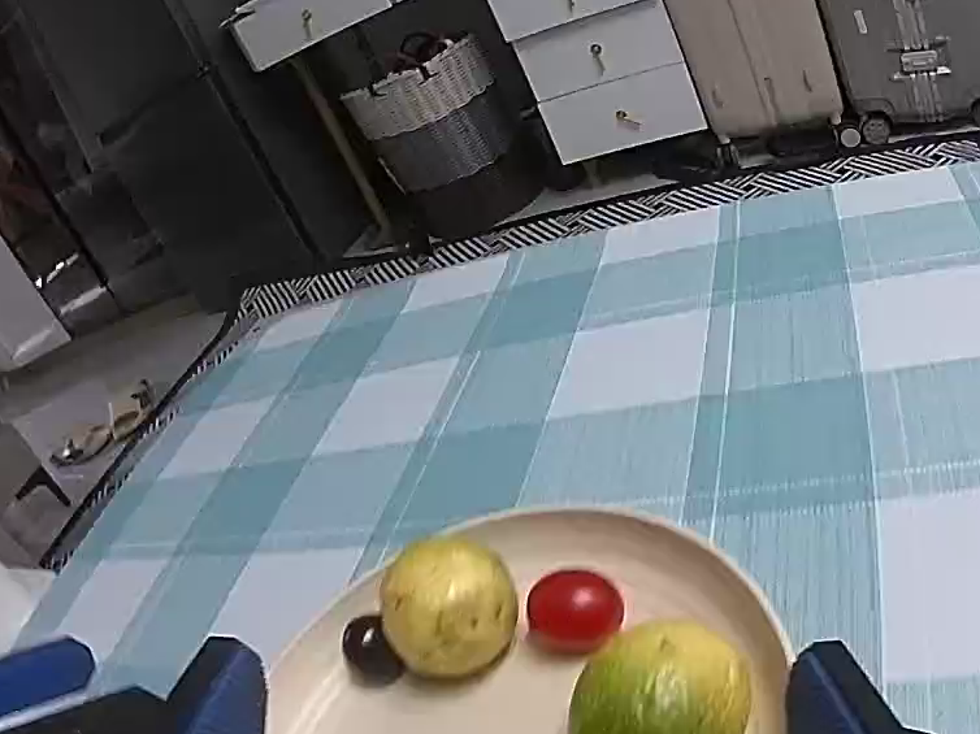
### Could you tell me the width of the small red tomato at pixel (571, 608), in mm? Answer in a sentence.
In reality, the small red tomato at pixel (571, 608) is 32 millimeters wide.

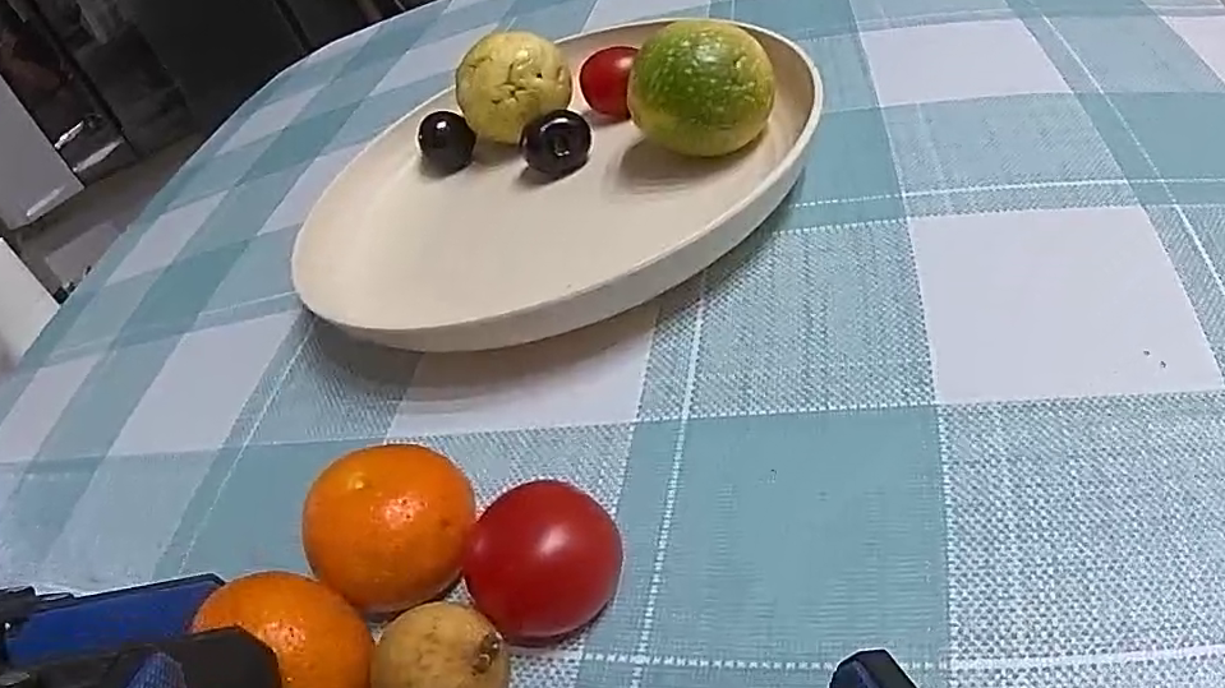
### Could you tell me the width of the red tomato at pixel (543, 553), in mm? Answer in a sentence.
In reality, the red tomato at pixel (543, 553) is 30 millimeters wide.

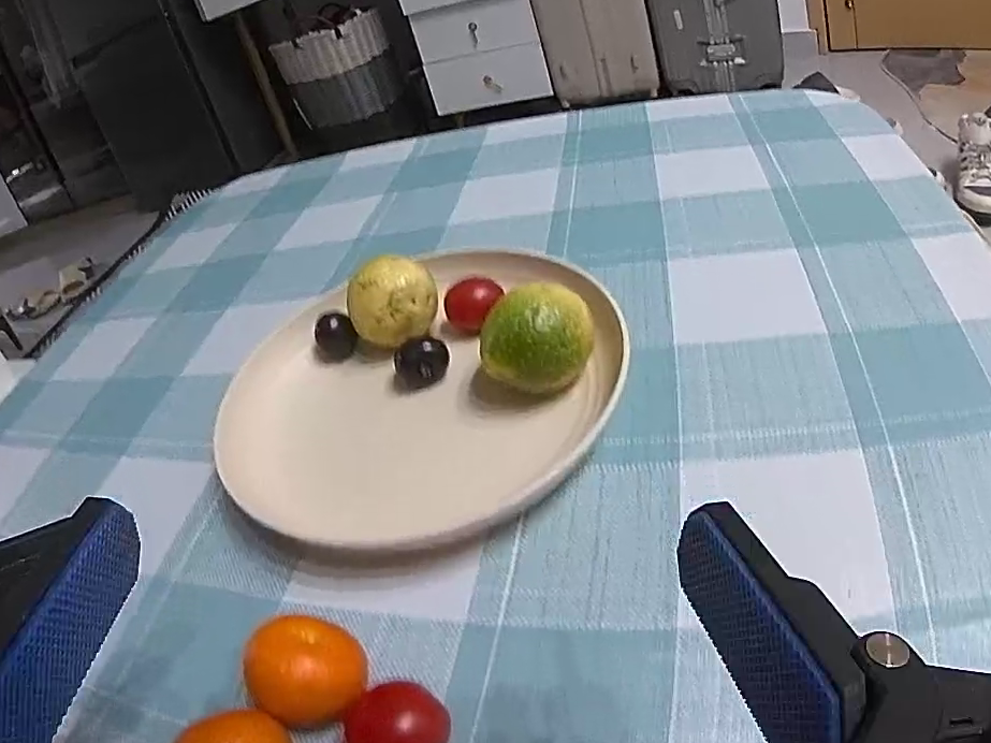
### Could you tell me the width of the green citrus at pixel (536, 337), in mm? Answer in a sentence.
In reality, the green citrus at pixel (536, 337) is 46 millimeters wide.

